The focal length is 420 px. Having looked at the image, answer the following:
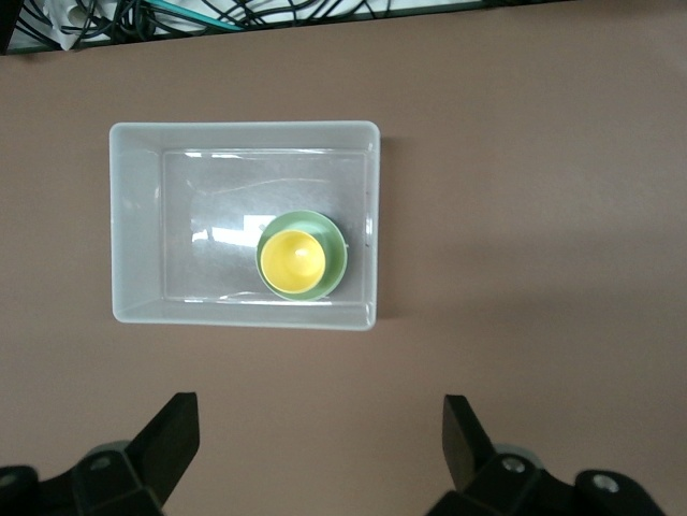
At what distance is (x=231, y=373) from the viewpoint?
0.605 m

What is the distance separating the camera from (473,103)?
56.0 centimetres

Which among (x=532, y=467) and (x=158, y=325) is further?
(x=158, y=325)

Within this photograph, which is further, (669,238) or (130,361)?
(130,361)

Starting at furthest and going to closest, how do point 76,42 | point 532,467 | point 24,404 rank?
point 24,404 > point 76,42 > point 532,467

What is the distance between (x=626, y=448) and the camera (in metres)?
0.575

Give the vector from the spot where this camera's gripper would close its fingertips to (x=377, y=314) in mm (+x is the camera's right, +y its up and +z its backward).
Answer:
(53, -10, -422)

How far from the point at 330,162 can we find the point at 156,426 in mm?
489

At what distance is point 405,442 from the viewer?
59.4cm

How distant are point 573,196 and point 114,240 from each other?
60.0 cm

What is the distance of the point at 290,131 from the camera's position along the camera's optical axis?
50.4cm

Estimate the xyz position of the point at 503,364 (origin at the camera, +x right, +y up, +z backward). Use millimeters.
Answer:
(219, -142, -578)

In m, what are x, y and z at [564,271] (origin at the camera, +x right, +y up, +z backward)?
(0.297, -0.012, -0.565)

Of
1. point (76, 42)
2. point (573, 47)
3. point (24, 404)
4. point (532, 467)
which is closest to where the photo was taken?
point (532, 467)

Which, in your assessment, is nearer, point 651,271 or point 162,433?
point 162,433

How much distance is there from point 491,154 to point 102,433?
697mm

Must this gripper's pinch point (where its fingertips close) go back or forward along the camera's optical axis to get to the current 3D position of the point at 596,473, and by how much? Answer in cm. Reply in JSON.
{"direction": "back", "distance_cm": 6.4}

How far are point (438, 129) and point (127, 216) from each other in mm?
426

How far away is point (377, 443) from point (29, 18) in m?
0.782

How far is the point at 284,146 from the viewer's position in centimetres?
57.3

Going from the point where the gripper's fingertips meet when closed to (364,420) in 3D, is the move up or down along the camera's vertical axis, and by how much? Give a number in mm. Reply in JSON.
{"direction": "down", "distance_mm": 165}

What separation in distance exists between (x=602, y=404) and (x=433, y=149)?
0.424 metres

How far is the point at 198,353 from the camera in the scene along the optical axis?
0.606 metres

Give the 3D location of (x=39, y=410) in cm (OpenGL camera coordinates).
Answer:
(-46.7, -22.4, -62.6)

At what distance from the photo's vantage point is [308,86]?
0.572m

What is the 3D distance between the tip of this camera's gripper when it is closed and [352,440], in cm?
47.6

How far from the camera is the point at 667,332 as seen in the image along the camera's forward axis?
561 mm
